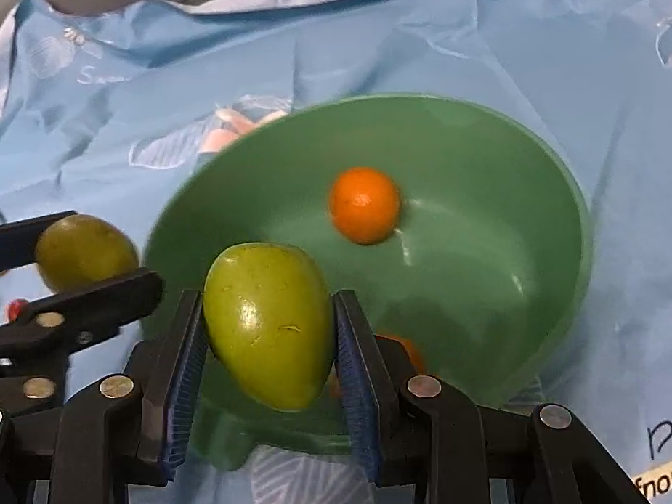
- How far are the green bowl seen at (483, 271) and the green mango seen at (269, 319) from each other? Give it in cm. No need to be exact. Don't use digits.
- Eighteen centimetres
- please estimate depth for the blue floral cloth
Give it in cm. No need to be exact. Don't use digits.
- Thirty-seven centimetres
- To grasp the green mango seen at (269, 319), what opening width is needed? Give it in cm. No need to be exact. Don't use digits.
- Three centimetres
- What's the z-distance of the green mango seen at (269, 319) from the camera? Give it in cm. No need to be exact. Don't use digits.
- Ten centimetres
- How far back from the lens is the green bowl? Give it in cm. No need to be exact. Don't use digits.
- Twenty-three centimetres
